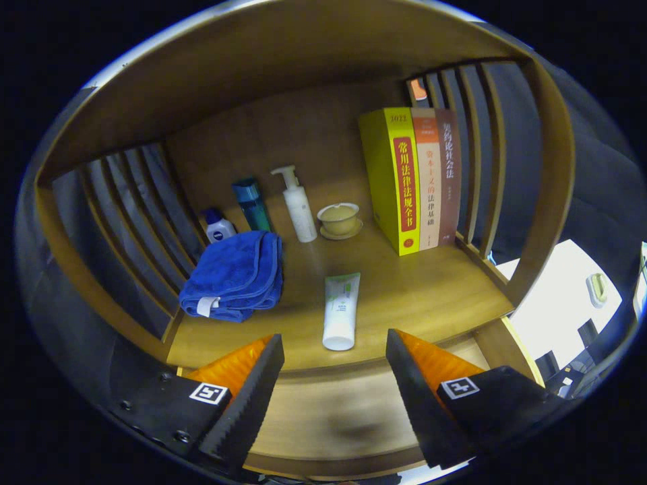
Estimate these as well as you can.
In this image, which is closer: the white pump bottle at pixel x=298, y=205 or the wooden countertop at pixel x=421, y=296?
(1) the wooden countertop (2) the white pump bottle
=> 1
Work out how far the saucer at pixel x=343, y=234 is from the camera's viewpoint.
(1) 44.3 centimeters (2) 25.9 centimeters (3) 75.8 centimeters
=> 1
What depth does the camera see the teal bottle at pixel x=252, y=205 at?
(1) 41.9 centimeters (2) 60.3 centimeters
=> 1
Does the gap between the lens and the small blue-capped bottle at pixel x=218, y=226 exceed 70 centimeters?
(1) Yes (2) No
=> 2
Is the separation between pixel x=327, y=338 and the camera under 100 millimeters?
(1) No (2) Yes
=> 1
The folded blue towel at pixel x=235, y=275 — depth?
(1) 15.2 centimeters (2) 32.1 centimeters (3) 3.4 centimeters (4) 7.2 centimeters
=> 2
